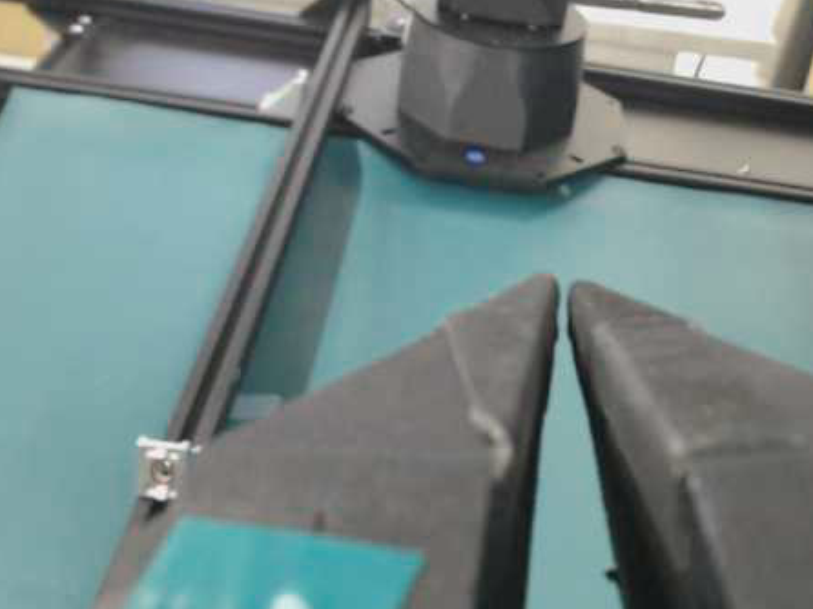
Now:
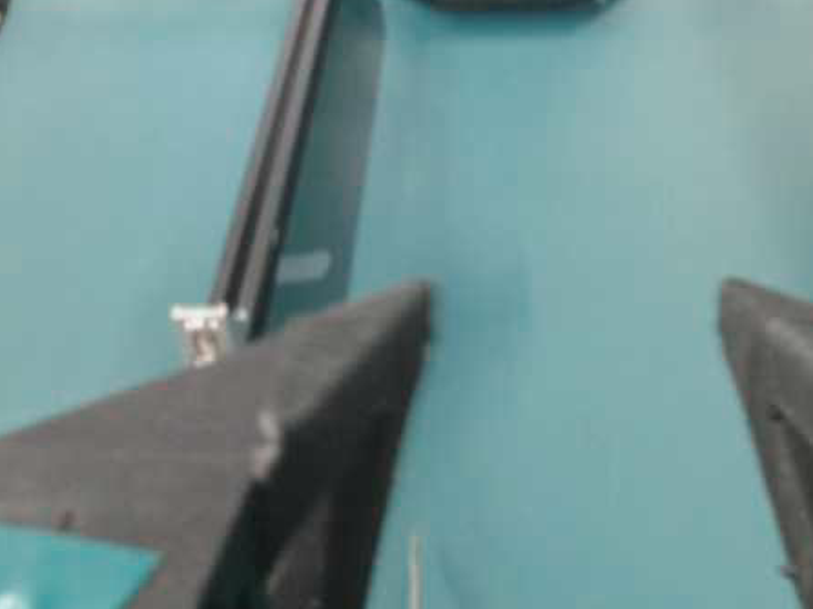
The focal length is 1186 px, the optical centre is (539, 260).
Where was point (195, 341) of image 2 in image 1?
[152, 471]
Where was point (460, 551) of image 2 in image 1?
out of view
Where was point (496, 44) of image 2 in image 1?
[463, 219]
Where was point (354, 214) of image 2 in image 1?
[310, 360]
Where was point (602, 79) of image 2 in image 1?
[557, 268]
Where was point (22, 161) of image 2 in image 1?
[0, 257]
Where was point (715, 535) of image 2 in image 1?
out of view
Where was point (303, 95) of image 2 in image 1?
[280, 241]
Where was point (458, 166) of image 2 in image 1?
[413, 330]
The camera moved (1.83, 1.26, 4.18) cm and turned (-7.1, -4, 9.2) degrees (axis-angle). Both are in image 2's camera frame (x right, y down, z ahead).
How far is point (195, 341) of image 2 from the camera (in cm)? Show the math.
In image 1: (152, 471)
Lens distortion: small
Corrected for the turn = (152, 471) rotated by (7.1, 4, -9.2) degrees = (273, 370)
Parallax in x = 273 − 195 = 78 px
Pixels from centre = 273 − 539 = -266 px
Depth = (focal length × move right − pixels from centre × move ahead) ÷ parallax = (1186 × 1.83 − (-266) × 4.18) ÷ 78 = (2170.38 − (-1111.88)) ÷ 78 = 3282.26 ÷ 78 = 42.1 cm
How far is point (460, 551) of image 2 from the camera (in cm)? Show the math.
In image 1: out of view, so can't triangulate
Depth ≈ 40.8 cm
